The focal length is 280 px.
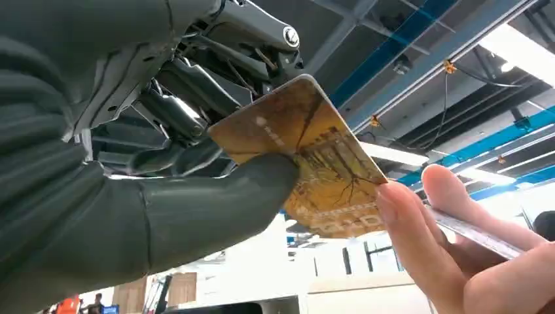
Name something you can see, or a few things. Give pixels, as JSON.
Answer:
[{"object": "card", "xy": [315, 157]}]

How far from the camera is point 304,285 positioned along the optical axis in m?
0.282
